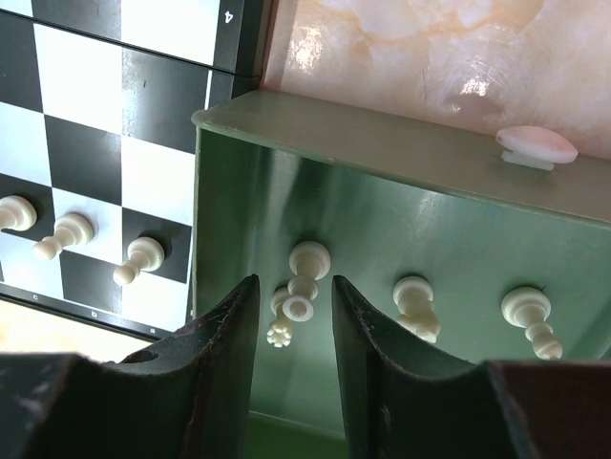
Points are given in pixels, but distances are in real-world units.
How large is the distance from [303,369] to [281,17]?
17.2 cm

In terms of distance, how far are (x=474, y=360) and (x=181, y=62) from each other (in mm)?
190

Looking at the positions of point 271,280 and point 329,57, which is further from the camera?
point 271,280

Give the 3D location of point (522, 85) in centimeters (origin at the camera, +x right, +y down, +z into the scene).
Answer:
(7.7, -5.2, 13.2)

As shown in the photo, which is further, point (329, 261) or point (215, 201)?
point (329, 261)

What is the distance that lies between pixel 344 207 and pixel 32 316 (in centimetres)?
20.1

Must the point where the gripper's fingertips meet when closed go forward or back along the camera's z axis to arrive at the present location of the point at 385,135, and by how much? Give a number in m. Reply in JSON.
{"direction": "back", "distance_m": 0.037}

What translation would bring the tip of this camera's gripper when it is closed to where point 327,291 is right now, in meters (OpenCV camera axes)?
(0.015, 0.008, 0.034)

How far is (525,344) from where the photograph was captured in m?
0.181

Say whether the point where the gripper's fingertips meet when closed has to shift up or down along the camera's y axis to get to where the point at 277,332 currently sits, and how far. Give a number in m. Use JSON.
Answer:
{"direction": "down", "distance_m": 0.024}

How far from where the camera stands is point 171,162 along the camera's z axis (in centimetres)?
14.6

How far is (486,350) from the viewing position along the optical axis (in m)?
0.186

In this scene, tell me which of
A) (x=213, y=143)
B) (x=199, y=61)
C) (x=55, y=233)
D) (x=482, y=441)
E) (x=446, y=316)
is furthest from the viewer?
(x=446, y=316)

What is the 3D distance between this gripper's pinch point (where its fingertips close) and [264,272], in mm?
37

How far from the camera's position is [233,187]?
0.134 m

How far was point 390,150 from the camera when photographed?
99 millimetres

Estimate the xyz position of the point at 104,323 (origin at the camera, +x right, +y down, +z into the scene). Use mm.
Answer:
(-105, 47, 194)

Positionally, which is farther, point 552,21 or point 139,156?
point 139,156

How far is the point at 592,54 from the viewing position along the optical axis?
125 mm

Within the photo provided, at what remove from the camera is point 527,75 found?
0.130 metres

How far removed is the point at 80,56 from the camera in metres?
0.132

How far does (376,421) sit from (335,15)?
12.7 cm

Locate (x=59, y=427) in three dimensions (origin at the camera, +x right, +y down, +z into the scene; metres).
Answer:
(-0.020, 0.016, 0.030)

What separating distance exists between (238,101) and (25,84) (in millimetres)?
91

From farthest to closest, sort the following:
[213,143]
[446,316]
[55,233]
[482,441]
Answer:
[446,316] → [55,233] → [213,143] → [482,441]

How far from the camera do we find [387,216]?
16.0 centimetres

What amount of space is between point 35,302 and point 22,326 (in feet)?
0.173
